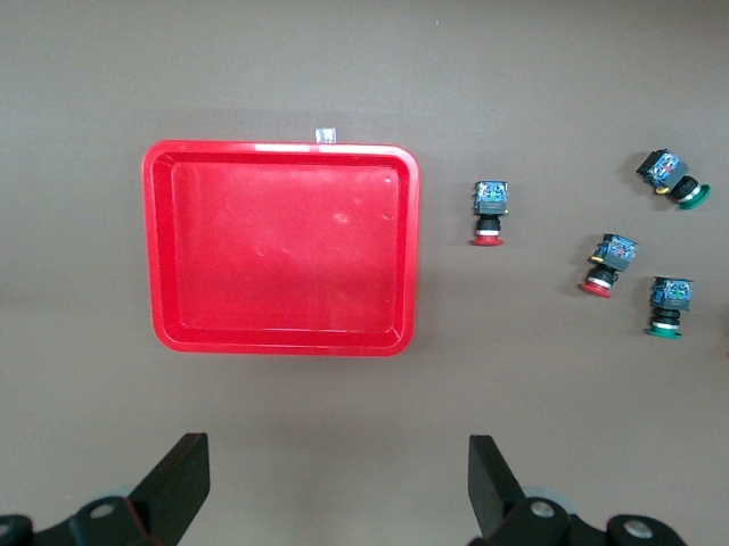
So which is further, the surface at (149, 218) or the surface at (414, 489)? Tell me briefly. The surface at (414, 489) is more distant.
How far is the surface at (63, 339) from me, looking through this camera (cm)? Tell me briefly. Roughly 59.3 centimetres.
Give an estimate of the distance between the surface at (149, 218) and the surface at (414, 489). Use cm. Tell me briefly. 51.7 centimetres or so.
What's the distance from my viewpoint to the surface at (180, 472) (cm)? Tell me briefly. Somewhere near 12.8 centimetres.
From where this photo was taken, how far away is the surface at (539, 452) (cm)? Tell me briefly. That's 63.1 centimetres.
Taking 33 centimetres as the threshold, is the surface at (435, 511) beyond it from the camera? Yes.
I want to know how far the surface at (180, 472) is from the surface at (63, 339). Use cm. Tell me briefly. Close to 58.8 centimetres.
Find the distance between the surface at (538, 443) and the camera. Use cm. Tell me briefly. That's 62.9 centimetres.
